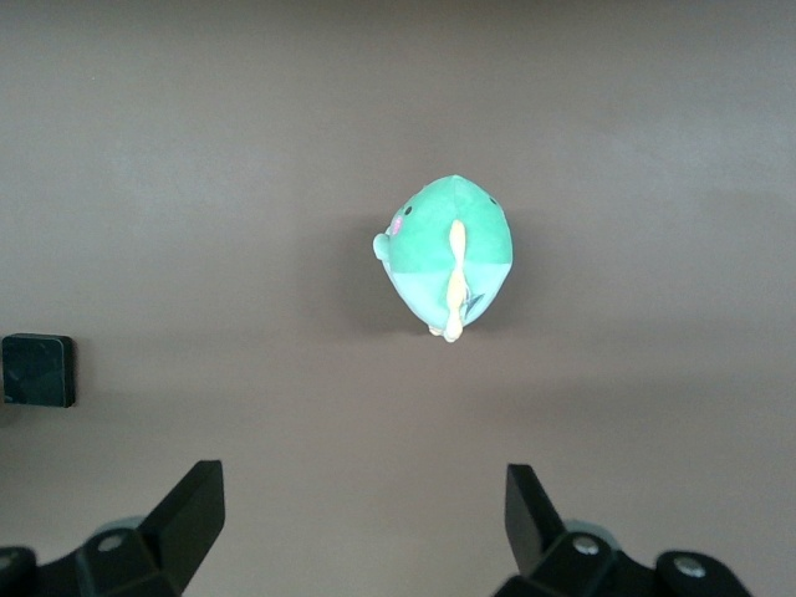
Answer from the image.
Question: Looking at the image, how far left or right of the fingertips is the plush toy at (x=443, y=249)?
Answer: right by 45 mm

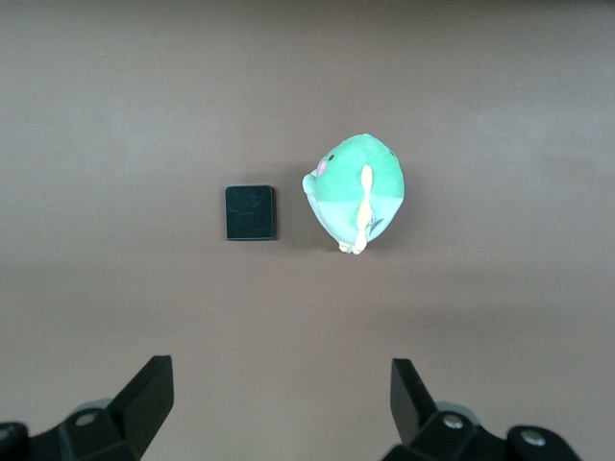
Question: Looking at the image, how far left or right of the fingertips is the plush toy at (x=353, y=189)?
Answer: right by 59 mm

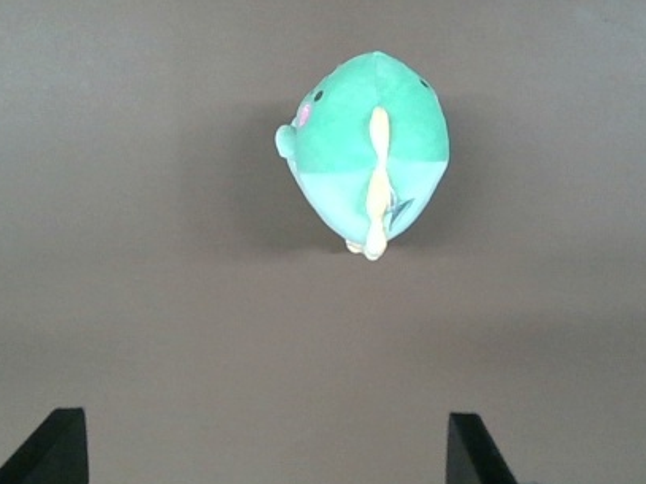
Question: Looking at the image, how far left or right of the fingertips is the plush toy at (x=364, y=145)?
Answer: right by 44 mm

